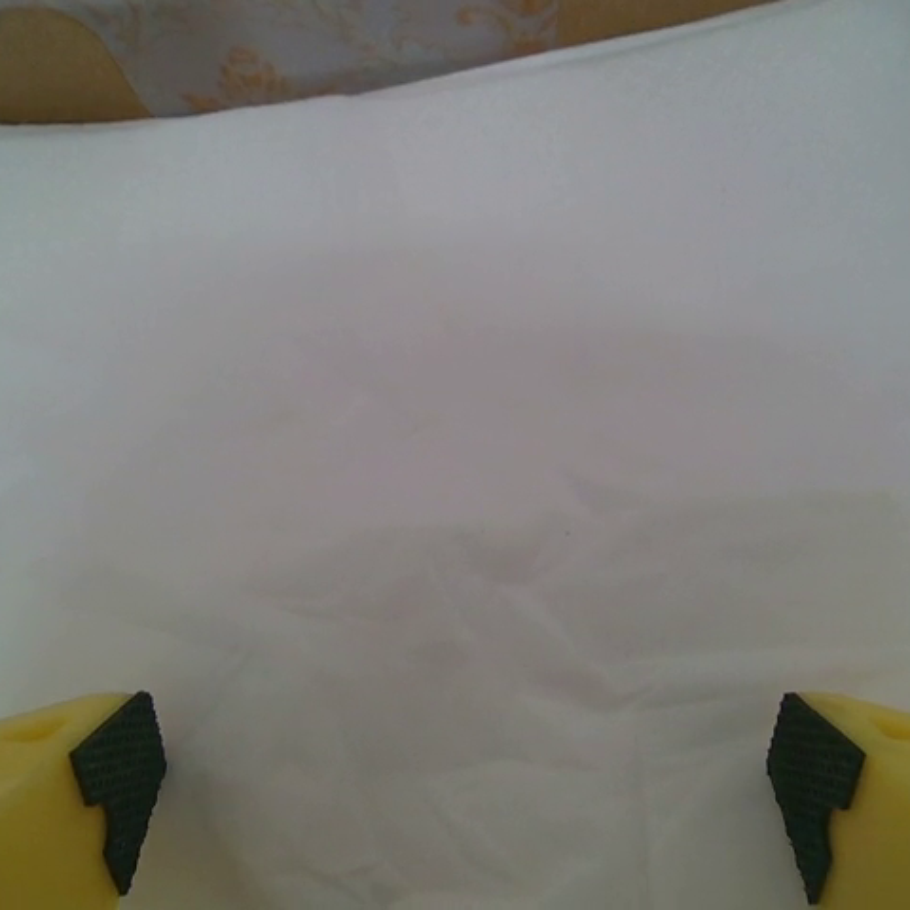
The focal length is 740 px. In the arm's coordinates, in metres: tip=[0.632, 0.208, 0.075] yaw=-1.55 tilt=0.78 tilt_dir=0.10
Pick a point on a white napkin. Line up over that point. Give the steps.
White napkin: at (476, 431)
Spot straight below the gripper: (465, 726)
Error right in the image ~ 0.002 m
Error up in the image ~ 0.042 m
Image right, in the arm's axes = (cos(yaw), sin(yaw)) = (cos(-1.55), sin(-1.55)) = (0.021, -1.000)
Image up, in the arm's axes = (-sin(yaw), cos(yaw)) = (1.000, 0.021)
Move = error right * image right + error up * image up = 0.002 * (0.021, -1.000) + 0.042 * (1.000, 0.021) = (0.042, -0.001) m
New position = tip + move = (0.632, 0.208) + (0.042, -0.001) = (0.674, 0.207) m
Distance to move = sqrt(0.042**2 + (-0.001)**2) = 0.042 m
Lined up before the move (within 0.02 m)? 0.042 >= 0.02, so no
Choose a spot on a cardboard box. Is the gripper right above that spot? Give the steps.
Cardboard box: at (25, 65)
Spot straight below the gripper: (465, 726)
Error right in the image ~ -0.077 m
Error up in the image ~ 0.110 m
Image right, in the arm's axes = (cos(yaw), sin(yaw)) = (cos(-1.55), sin(-1.55)) = (0.021, -1.000)
Image up, in the arm's axes = (-sin(yaw), cos(yaw)) = (1.000, 0.021)
Move = error right * image right + error up * image up = -0.077 * (0.021, -1.000) + 0.110 * (1.000, 0.021) = (0.108, 0.079) m
New position = tip + move = (0.632, 0.208) + (0.108, 0.079) = (0.740, 0.287) m
Distance to move = sqrt(0.108**2 + 0.079**2) = 0.134 m
Lined up (within 0.02 m)? 0.134 >= 0.02, so no
